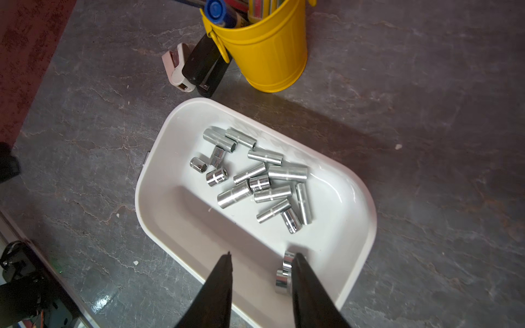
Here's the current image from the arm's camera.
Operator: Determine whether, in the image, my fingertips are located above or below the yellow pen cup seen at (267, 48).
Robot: The fingertips appear below the yellow pen cup seen at (267, 48) in the image.
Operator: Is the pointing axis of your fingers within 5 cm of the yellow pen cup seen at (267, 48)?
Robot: no
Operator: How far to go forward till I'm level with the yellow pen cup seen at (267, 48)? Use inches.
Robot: It's 5.7 in.
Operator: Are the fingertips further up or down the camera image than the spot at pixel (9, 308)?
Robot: In the camera image, the fingertips appear further up.
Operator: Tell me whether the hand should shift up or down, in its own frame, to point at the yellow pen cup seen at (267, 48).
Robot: Shift up.
